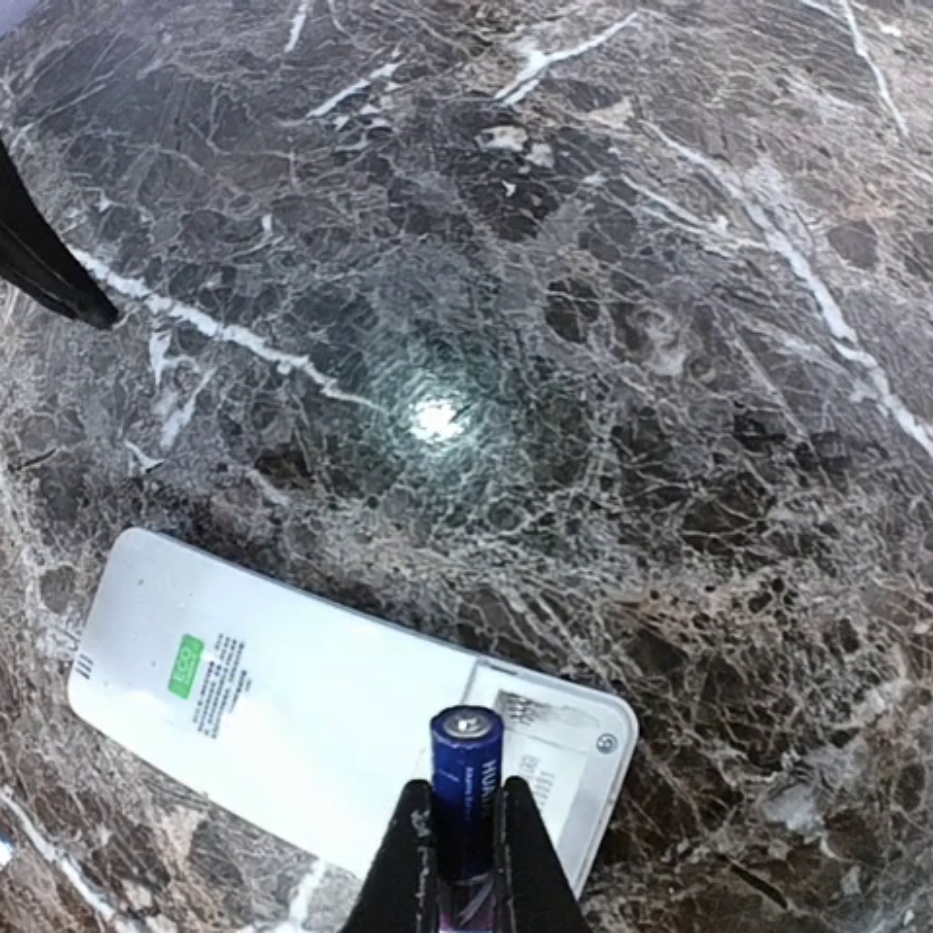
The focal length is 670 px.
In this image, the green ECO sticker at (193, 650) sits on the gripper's left.
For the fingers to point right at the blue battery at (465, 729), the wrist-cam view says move up.
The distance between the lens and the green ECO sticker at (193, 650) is fourteen centimetres.
